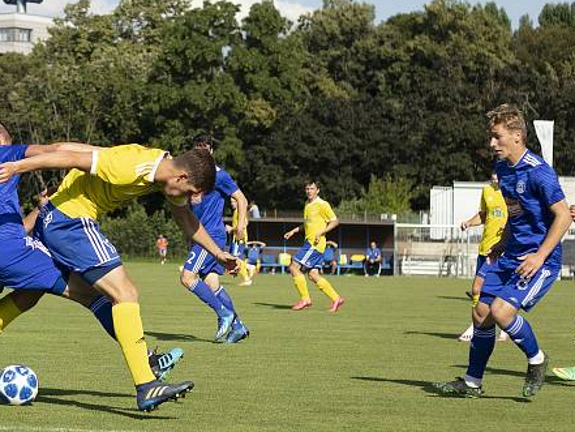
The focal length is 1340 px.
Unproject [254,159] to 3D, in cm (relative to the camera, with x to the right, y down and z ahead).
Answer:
(-183, -315, 7509)

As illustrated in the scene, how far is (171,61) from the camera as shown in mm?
73937

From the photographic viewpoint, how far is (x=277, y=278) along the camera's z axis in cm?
4257

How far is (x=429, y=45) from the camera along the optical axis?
79992mm

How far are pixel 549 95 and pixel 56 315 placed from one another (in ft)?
192

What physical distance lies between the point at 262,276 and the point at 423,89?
35.3 meters

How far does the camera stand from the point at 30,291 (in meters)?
10.0

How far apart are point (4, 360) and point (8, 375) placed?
11.6 feet

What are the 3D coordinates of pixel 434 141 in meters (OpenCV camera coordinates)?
(8.27, -4.17, 75.34)

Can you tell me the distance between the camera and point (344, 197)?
73.9m

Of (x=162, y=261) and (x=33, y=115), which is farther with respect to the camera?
(x=33, y=115)

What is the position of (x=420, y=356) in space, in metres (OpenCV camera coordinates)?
(1.49, 1.57, 14.95)

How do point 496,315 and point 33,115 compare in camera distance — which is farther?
point 33,115

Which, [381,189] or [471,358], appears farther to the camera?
[381,189]

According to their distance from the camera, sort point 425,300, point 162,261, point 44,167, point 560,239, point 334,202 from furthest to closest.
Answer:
point 334,202, point 162,261, point 425,300, point 560,239, point 44,167

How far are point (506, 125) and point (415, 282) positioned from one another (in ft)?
102

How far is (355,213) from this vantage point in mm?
58998

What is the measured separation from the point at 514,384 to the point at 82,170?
194 inches

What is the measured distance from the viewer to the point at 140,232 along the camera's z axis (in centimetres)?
6067

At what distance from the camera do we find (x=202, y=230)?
32.9 ft

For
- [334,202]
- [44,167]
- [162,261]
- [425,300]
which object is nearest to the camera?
[44,167]

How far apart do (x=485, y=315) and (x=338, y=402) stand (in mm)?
1518

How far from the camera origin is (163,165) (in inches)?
359
